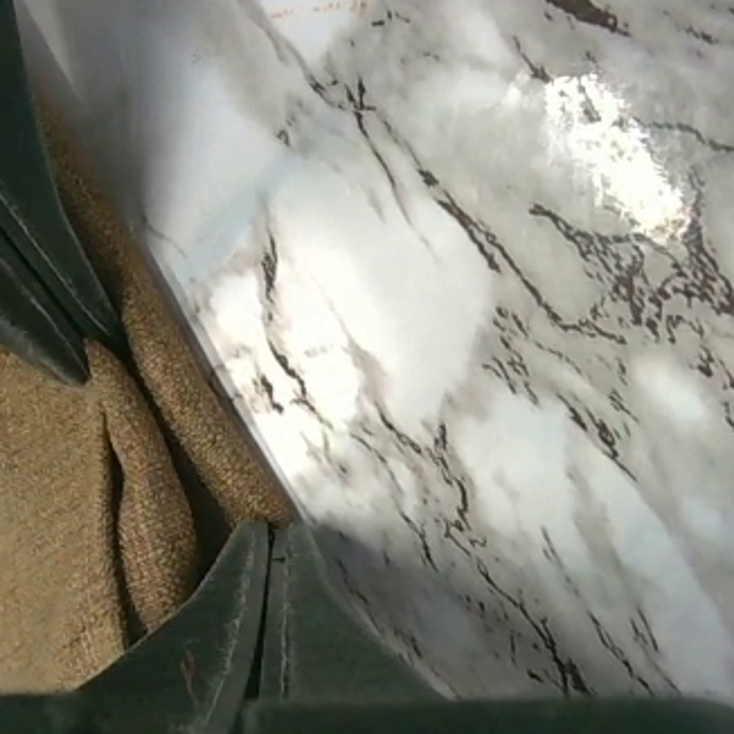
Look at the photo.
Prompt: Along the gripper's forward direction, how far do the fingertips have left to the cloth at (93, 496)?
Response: 0.6 in

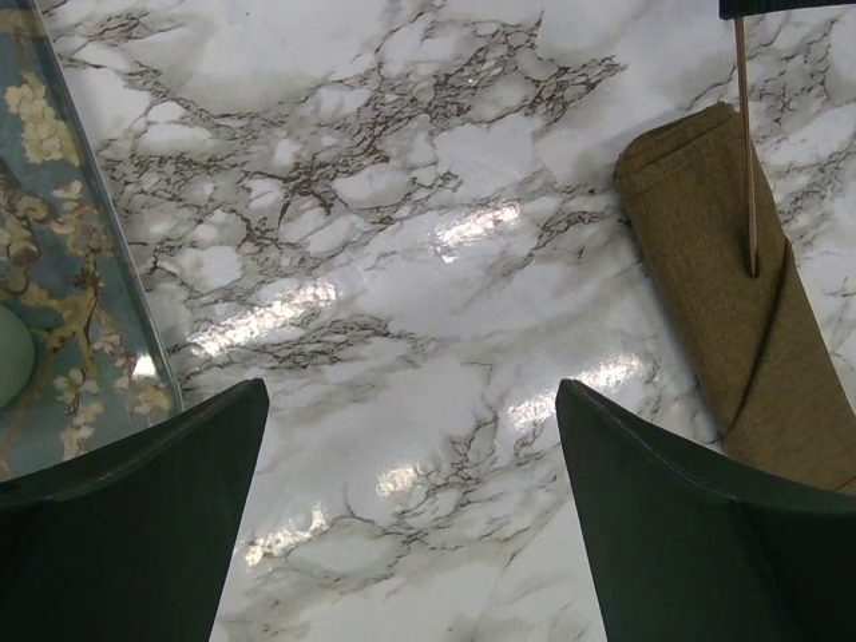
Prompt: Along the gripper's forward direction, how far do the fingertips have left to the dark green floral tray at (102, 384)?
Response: 2.4 in

